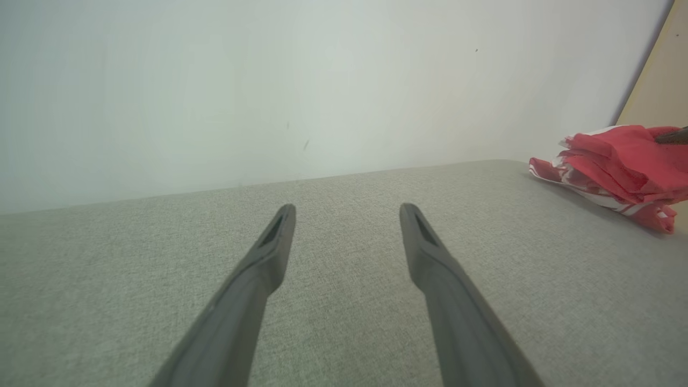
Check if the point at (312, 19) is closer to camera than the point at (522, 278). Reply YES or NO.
NO.
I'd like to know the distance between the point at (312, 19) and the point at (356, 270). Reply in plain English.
roughly 0.402 metres
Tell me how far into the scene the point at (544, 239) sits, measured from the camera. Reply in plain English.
About 0.254 metres.
